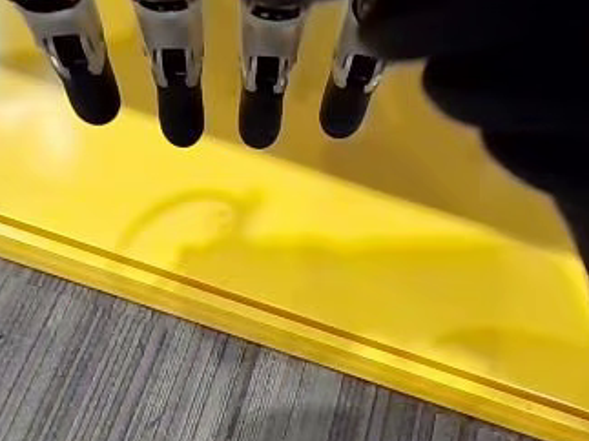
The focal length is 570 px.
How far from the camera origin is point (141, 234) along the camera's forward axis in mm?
420

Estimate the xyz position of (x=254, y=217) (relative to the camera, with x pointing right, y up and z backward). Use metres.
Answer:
(-0.032, 0.001, -0.438)

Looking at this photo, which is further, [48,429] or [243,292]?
[48,429]

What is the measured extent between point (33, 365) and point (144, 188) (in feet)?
0.861

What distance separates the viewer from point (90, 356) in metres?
0.570

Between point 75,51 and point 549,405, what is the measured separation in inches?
15.87

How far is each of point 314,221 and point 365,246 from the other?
1.71 inches

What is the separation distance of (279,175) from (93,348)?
286 millimetres

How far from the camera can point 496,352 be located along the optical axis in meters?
0.424

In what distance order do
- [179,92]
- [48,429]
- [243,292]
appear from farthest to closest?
[48,429], [243,292], [179,92]

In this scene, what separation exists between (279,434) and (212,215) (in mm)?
256

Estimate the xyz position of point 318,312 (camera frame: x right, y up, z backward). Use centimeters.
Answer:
(1.7, -6.8, -41.6)

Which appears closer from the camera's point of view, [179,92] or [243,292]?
[179,92]

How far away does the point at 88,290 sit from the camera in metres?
0.595

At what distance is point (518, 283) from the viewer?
1.468ft

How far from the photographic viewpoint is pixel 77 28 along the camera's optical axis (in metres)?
0.128

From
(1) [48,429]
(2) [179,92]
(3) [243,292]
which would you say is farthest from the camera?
(1) [48,429]

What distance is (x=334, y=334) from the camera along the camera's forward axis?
411mm

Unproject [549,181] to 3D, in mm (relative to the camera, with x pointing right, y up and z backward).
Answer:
(31, 5, -73)

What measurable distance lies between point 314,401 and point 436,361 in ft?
0.646

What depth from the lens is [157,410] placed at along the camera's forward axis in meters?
0.556

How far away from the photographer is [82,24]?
0.128 meters
